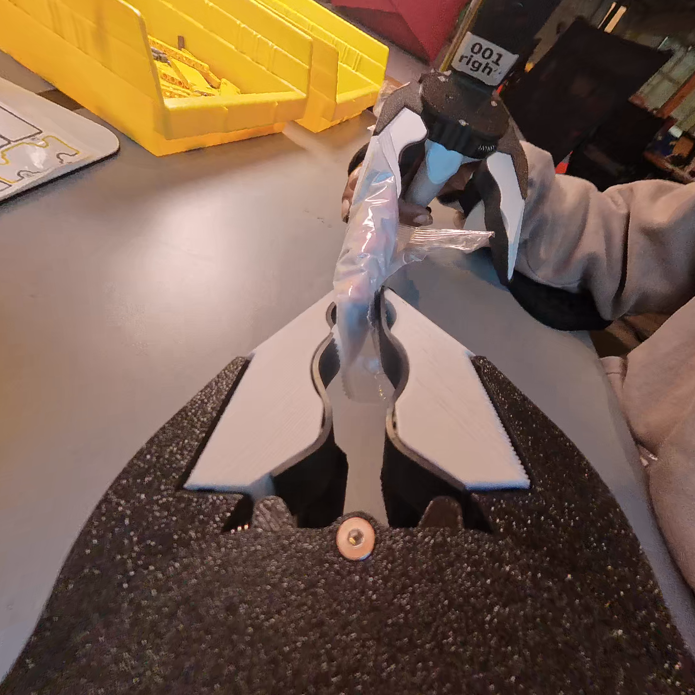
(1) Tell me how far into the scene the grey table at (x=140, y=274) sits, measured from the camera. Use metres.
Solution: approx. 0.220 metres
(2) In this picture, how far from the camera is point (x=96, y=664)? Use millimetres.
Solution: approx. 45 millimetres
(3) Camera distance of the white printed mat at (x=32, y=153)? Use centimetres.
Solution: approx. 23.5 centimetres
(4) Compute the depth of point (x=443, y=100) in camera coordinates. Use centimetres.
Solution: approx. 22.3 centimetres
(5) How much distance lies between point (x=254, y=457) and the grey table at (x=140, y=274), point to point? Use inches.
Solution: approx. 7.9 inches
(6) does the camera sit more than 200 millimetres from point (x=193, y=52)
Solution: yes
